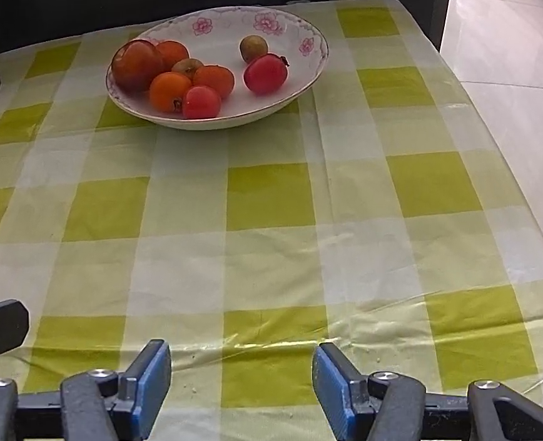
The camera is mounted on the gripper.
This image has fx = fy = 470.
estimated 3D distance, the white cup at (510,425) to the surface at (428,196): no white cup in view
camera depth of the surface at (313,410): 0.206 metres
